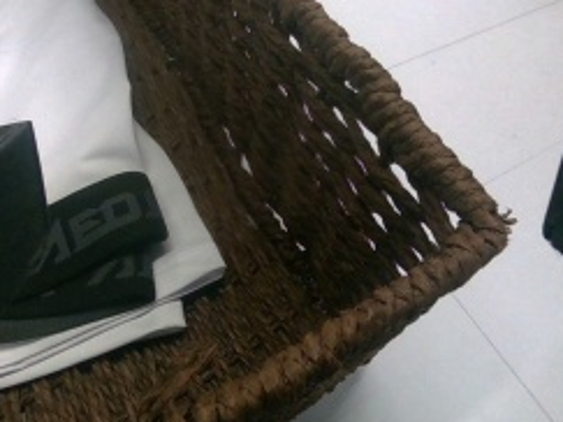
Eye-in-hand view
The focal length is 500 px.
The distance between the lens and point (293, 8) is 14.3 centimetres.
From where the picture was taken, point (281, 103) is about 17.8 centimetres away.
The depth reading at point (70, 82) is 24.4 centimetres.
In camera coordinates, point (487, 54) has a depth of 32.4 centimetres.
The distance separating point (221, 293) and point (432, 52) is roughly 21.0 centimetres.
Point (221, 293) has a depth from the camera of 21.7 centimetres.
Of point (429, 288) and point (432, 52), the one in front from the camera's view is point (429, 288).
